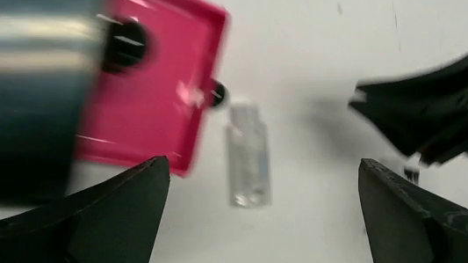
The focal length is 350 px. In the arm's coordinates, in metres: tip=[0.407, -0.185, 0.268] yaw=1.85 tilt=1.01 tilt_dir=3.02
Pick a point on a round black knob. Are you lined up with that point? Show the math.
Round black knob: pixel (116, 61)
Where the gripper would land if it went straight down: (147, 144)
Offset right in the picture ≈ -0.041 m
Offset up in the picture ≈ 0.065 m
Picture right, in the arm's axes = (cos(yaw), sin(yaw)) = (cos(1.85), sin(1.85)) = (-0.276, 0.961)
Picture up, in the arm's axes = (-sin(yaw), cos(yaw)) = (-0.961, -0.276)
Move = offset right * picture right + offset up * picture up = -0.041 * (-0.276, 0.961) + 0.065 * (-0.961, -0.276) = (-0.051, -0.057) m
New position = tip + move = (0.407, -0.185) + (-0.051, -0.057) = (0.356, -0.242) m
Distance to move = sqrt((-0.051)^2 + (-0.057)^2) = 0.076 m
Lined up (within 0.02 m)? 0.076 >= 0.02, so no
